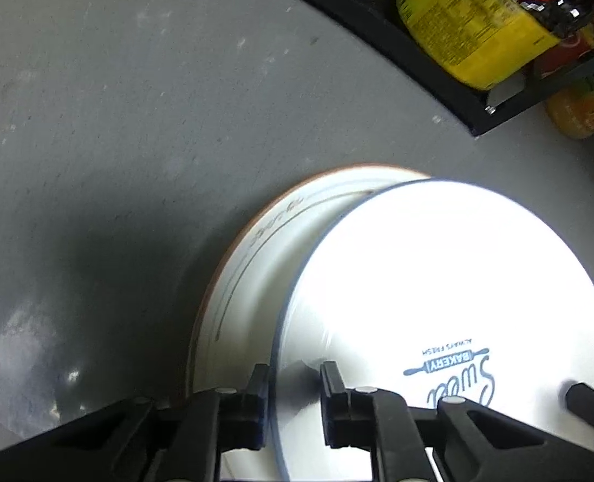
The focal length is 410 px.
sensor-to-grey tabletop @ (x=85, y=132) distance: 16.8 centimeters
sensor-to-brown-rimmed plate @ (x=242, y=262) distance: 14.6 centimeters
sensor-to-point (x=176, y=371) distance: 16.2 centimeters
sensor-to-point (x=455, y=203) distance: 17.6 centimeters
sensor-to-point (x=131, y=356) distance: 15.5 centimeters
